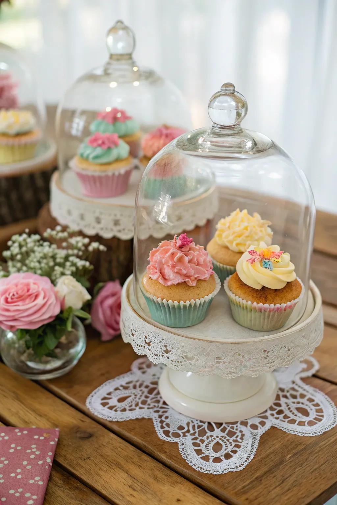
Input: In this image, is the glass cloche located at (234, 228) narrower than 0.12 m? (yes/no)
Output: No.
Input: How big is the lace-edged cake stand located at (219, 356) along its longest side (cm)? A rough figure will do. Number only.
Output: 17
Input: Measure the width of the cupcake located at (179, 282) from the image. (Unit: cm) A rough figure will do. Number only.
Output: 7
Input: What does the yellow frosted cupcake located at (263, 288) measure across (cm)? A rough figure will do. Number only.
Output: 7
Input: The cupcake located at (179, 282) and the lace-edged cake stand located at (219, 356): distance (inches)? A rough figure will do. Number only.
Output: 3
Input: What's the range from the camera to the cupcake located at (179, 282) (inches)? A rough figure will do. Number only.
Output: 30
